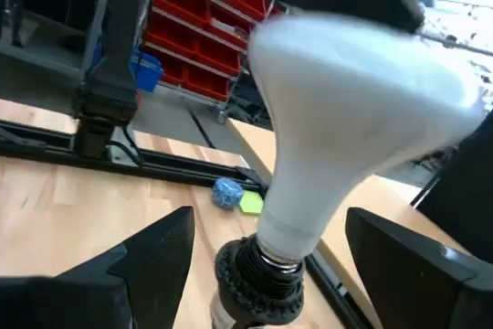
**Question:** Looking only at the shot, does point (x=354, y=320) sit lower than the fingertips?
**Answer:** Yes.

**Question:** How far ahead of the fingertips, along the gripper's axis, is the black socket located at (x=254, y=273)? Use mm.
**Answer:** 14

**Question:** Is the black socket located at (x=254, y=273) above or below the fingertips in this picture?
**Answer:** Below.

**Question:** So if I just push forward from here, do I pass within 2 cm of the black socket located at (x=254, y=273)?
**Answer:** No.

